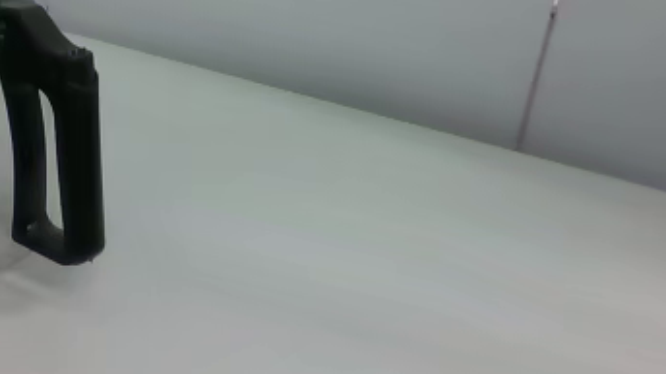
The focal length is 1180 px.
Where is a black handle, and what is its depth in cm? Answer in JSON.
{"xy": [39, 61], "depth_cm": 47.4}
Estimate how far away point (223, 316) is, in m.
0.513
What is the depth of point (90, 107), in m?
0.480
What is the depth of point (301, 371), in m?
0.481
